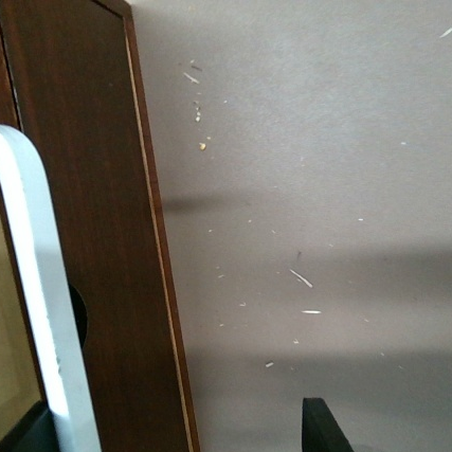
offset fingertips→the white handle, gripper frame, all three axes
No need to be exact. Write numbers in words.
left: forty-seven millimetres, up: ninety-five millimetres, back: thirty-four millimetres

